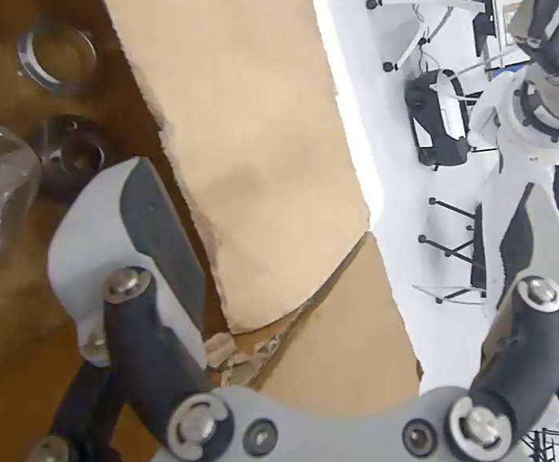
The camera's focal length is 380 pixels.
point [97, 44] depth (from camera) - 0.263 meters
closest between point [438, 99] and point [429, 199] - Point [438, 99]
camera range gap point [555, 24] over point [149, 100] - 0.026 meters
